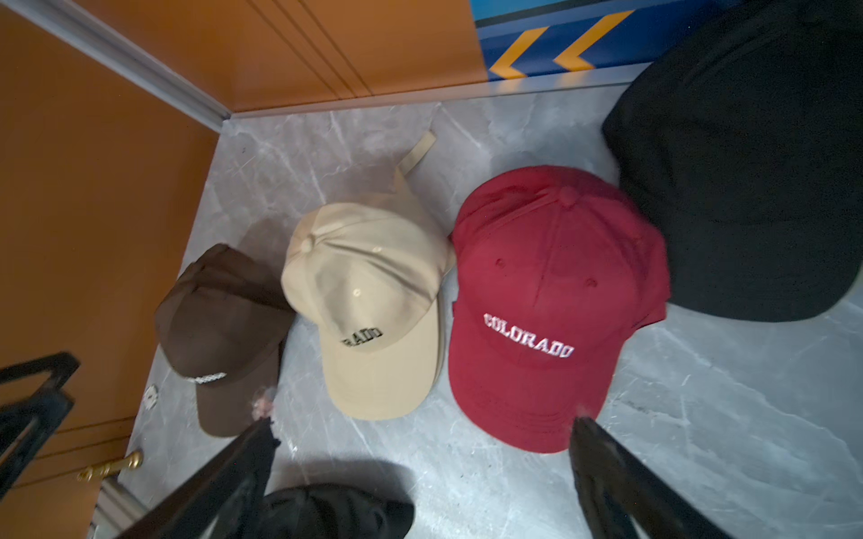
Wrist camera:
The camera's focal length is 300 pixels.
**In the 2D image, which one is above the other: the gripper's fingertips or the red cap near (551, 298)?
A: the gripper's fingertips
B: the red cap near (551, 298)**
B

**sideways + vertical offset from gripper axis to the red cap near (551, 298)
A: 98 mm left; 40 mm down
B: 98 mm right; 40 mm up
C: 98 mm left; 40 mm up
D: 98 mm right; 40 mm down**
D

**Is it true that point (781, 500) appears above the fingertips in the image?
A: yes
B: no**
B

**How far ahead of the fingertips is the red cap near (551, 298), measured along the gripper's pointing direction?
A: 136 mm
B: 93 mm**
A

